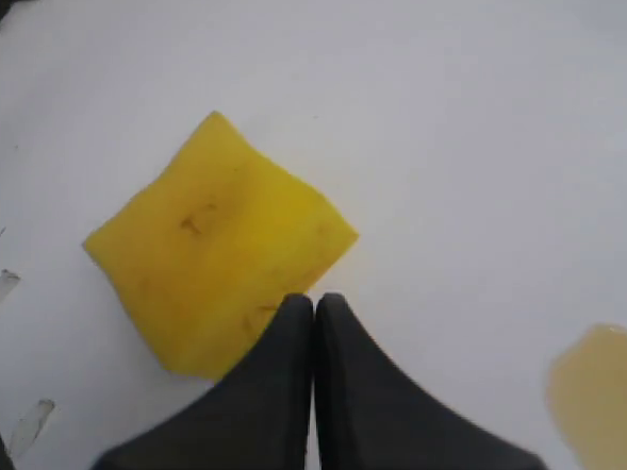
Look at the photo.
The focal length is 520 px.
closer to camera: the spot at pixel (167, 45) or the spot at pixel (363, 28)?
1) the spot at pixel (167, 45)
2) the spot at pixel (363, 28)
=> 2
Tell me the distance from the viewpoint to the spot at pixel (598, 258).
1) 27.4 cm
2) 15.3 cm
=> 1
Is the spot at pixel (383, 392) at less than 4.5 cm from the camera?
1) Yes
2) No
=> 2
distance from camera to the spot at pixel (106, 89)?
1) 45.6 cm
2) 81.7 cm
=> 1
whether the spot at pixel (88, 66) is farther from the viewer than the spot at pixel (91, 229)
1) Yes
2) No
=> 1
